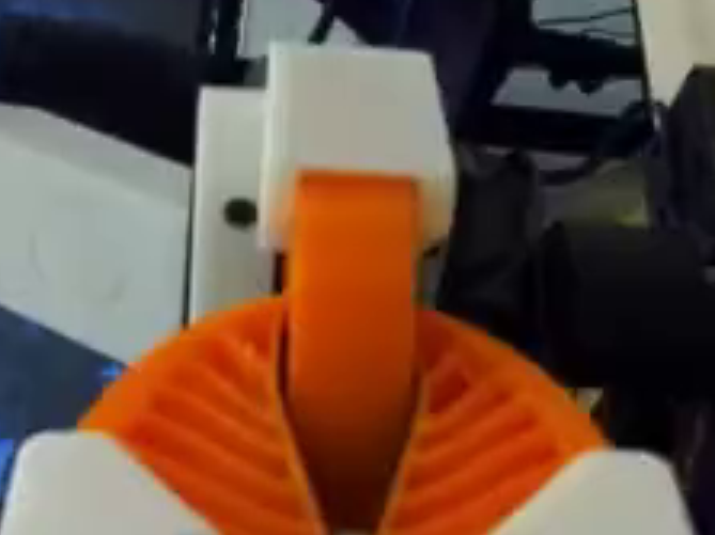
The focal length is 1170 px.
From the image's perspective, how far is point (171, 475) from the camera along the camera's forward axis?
0.134 meters

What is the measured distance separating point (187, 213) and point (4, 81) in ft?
0.316

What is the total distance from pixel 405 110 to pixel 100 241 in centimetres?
10.8

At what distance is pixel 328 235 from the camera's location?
15.1cm

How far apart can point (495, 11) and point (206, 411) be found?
691 mm

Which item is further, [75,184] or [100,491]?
[75,184]

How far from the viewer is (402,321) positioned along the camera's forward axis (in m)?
0.150

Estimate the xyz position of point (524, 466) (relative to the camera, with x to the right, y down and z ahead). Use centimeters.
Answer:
(1.9, 2.3, 13.8)

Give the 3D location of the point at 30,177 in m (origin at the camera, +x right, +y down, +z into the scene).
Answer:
(-0.085, -0.023, 0.302)

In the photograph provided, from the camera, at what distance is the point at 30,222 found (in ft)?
1.009

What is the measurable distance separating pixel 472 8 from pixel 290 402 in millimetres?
731

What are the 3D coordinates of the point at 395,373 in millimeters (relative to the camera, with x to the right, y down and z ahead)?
(5, 13, 148)

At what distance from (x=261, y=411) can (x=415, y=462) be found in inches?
0.83

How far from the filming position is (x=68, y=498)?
12.5 cm

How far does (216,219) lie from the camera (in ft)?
0.857

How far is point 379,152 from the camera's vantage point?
0.211m

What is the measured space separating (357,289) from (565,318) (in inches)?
10.60

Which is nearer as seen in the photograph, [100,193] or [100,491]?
[100,491]

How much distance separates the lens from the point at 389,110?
0.738 ft

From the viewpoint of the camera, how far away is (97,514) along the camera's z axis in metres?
0.122
